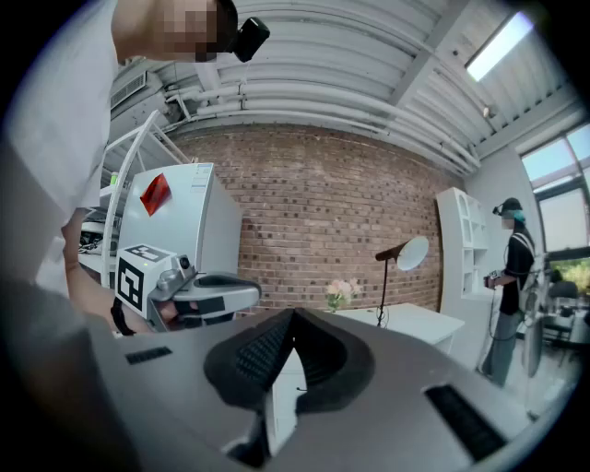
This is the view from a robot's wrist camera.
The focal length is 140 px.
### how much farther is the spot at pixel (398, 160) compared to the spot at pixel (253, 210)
About 8.4 in

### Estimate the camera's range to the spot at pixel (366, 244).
About 44.1 in

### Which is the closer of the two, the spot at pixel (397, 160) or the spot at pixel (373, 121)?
The spot at pixel (373, 121)

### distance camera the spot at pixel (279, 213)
About 43.4 in

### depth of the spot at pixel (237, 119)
About 48.4 in

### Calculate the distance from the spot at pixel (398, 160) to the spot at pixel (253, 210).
About 67.4 in

